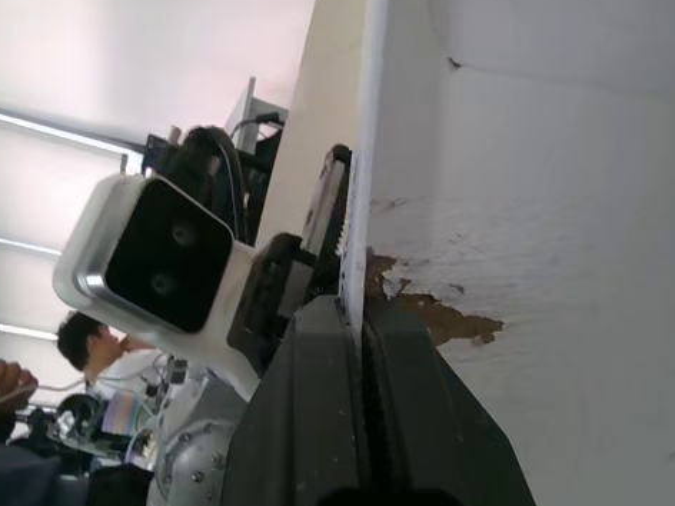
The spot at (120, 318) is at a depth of 0.168 metres.
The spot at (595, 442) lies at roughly 0.124 metres from the camera.
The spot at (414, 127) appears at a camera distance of 0.126 metres.
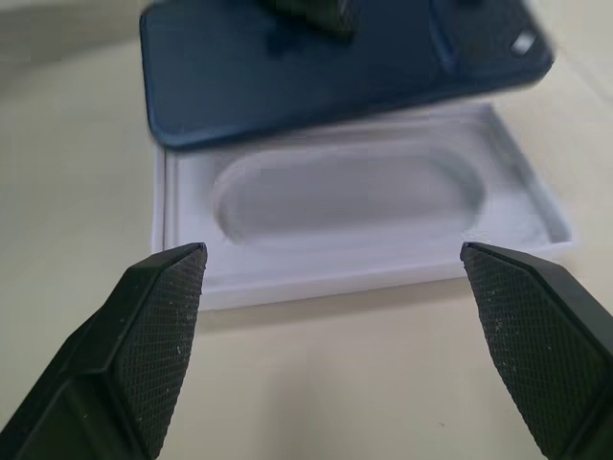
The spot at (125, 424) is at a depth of 0.059 metres.
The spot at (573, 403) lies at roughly 0.061 metres from the camera.
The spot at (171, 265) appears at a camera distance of 0.078 metres.
